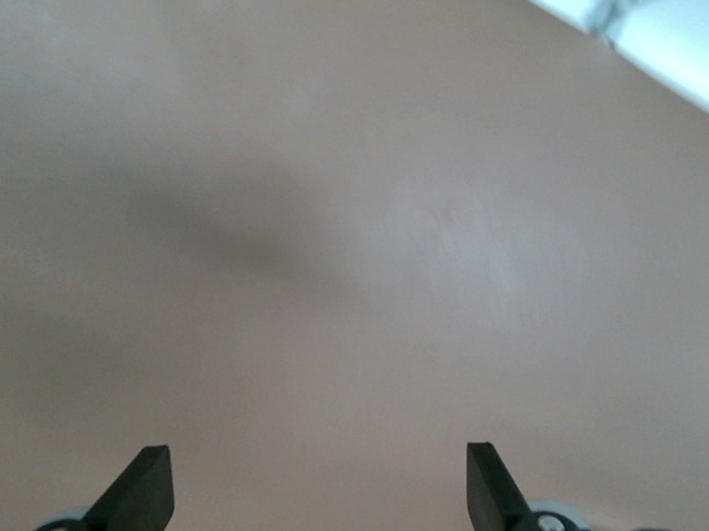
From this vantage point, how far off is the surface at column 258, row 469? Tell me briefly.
Close to 49.9 centimeters.
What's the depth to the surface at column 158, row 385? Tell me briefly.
48.7 centimeters, roughly.
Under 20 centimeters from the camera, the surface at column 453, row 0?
No.
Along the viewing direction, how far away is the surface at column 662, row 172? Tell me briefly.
About 46.1 centimeters from the camera.
